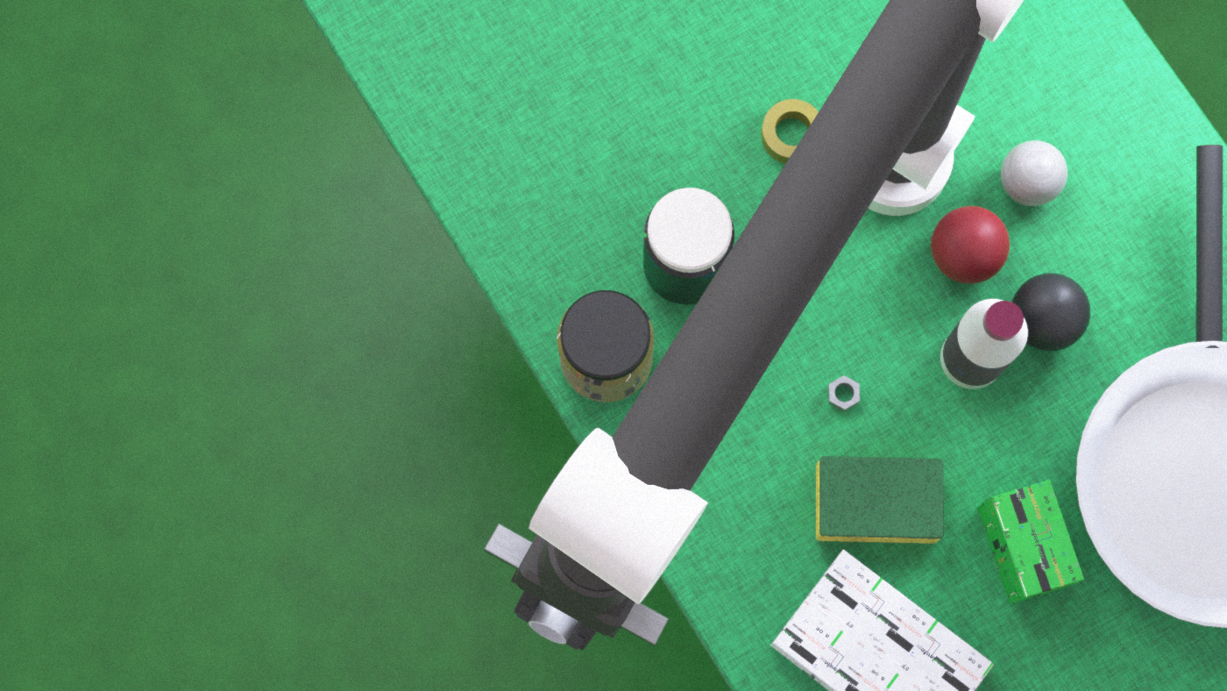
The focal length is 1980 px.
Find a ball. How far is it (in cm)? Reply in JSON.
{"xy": [1053, 310], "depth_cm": 165.7}
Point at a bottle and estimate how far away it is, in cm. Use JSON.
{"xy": [983, 343], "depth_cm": 159.1}
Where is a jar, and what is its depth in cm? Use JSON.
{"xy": [685, 244], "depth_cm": 161.4}
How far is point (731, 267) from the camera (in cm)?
117.1
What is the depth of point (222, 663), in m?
2.521
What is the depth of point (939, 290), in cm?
172.9
